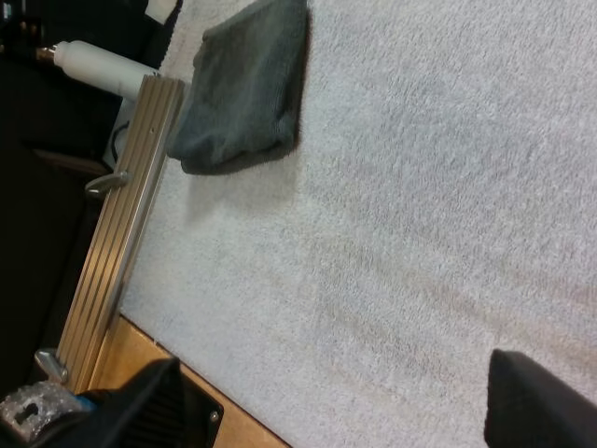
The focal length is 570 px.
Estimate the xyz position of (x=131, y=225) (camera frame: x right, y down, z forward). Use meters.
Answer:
(-0.195, -0.008, 0.643)

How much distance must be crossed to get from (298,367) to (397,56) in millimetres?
249

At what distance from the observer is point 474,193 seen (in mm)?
363

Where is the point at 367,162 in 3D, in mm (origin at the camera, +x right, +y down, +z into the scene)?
(47, -53, 428)

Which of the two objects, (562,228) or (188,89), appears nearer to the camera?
(562,228)

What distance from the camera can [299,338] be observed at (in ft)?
1.472

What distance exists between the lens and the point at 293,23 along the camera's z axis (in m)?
0.489

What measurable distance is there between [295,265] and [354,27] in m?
0.198

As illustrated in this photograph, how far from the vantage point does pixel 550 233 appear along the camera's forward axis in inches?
12.86

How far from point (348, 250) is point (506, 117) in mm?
145

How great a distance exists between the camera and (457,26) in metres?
0.392

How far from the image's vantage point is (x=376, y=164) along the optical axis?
422 millimetres

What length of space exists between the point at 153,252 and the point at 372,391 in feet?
1.039

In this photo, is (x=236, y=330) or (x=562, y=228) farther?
(x=236, y=330)

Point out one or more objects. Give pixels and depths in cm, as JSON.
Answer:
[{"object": "metal rail", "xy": [122, 253], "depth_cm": 64.7}]

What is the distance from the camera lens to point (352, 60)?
1.495ft

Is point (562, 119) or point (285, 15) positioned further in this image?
point (285, 15)

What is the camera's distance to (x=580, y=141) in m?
0.323
